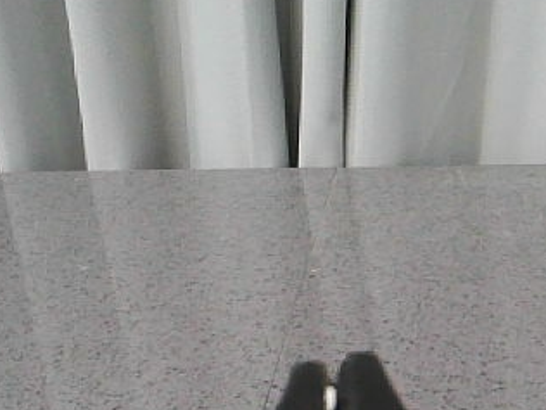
- I'd like the distance from the camera to point (346, 391). Spell it out.
- four inches
- Find the distance between point (325, 127) and point (275, 390). Spell it out.
- thirteen inches
- Could you estimate how far point (325, 127) is from the camera? Spell it out.
- twenty-nine inches
- Point (116, 85) and point (189, 300): which of them is farther from the lens?
- point (116, 85)
- What distance separates point (42, 173) from the camera? Spell it out.
- thirty-one inches
